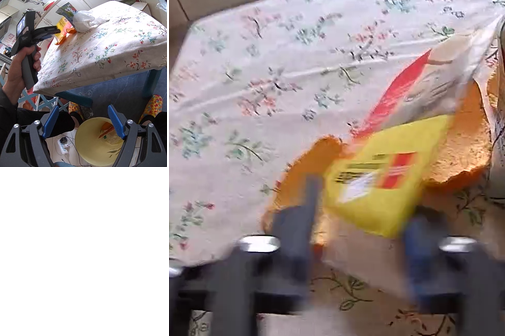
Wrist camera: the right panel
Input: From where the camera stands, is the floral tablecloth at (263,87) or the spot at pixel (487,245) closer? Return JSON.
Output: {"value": "spot at pixel (487,245)"}
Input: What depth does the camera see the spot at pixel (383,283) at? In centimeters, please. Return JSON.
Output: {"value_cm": 15.8}
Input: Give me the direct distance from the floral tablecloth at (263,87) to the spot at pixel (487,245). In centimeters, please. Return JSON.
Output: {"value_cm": 21.1}
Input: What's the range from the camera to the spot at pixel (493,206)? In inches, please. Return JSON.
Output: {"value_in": 6.5}
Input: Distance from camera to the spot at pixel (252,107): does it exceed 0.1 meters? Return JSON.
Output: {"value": true}
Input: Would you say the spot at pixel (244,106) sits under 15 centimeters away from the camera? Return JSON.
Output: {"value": false}
